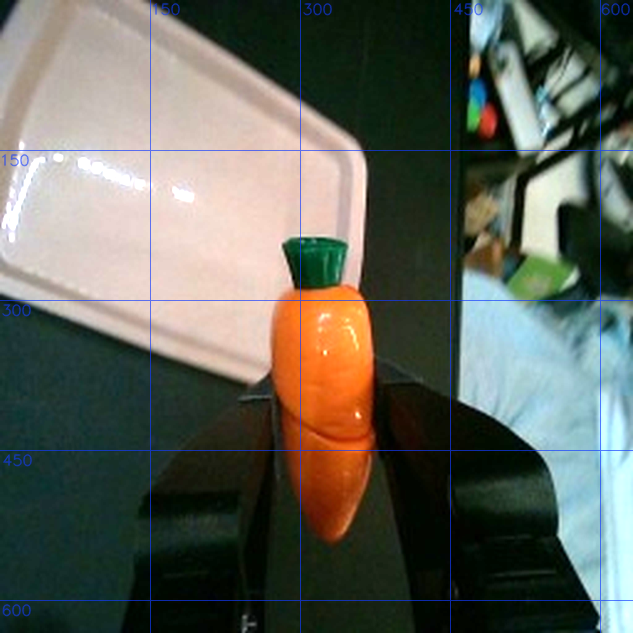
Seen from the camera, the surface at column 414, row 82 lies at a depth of 15 inches.
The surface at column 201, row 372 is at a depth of 10 inches.
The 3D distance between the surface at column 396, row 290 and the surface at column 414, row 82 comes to 6 inches.
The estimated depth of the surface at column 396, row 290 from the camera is 13 inches.
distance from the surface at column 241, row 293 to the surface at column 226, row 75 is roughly 5 inches
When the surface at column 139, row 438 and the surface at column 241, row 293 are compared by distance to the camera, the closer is the surface at column 139, row 438.
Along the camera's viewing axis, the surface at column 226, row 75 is 11 inches out.
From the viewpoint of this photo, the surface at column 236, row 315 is 11 inches away.
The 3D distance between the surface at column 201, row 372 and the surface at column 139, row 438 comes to 2 inches.
